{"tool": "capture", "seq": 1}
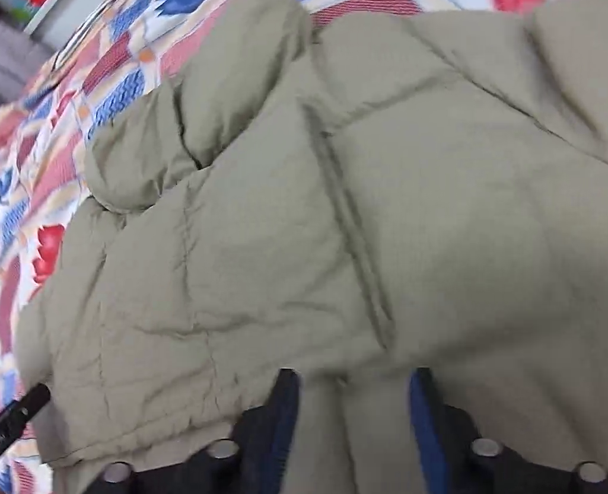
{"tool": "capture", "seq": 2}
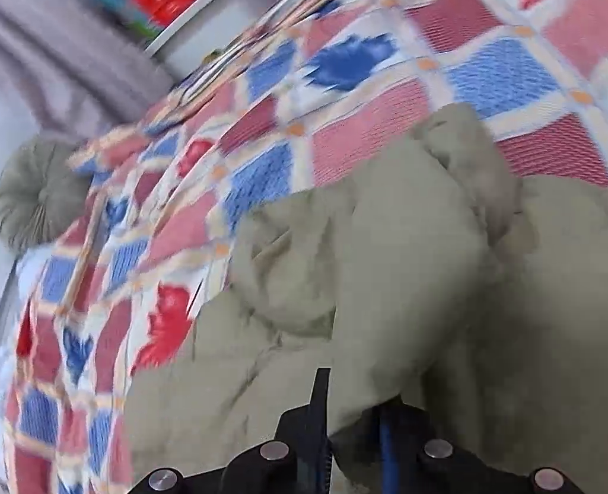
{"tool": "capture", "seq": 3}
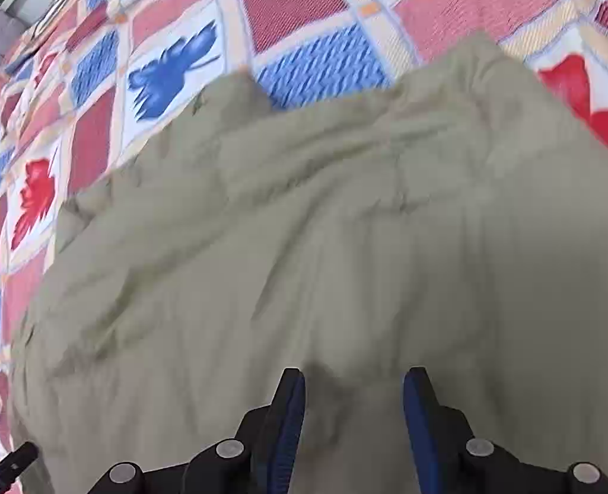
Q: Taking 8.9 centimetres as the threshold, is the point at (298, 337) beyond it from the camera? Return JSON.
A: {"result": true}
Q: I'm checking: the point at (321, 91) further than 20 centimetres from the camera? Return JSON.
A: {"result": true}
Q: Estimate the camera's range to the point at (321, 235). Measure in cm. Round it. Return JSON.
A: {"result_cm": 16}
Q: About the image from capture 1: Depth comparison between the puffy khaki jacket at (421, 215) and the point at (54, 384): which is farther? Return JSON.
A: {"result": "point at (54, 384)"}
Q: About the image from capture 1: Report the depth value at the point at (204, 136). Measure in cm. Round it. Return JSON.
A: {"result_cm": 23}
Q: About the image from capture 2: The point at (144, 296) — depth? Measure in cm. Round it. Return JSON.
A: {"result_cm": 49}
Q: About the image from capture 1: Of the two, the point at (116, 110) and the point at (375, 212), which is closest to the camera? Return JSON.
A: {"result": "point at (375, 212)"}
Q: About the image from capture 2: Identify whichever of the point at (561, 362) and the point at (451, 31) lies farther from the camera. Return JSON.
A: {"result": "point at (451, 31)"}
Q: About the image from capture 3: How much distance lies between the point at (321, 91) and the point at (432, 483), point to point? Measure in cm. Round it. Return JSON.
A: {"result_cm": 25}
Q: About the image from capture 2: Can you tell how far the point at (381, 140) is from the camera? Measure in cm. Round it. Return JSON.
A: {"result_cm": 35}
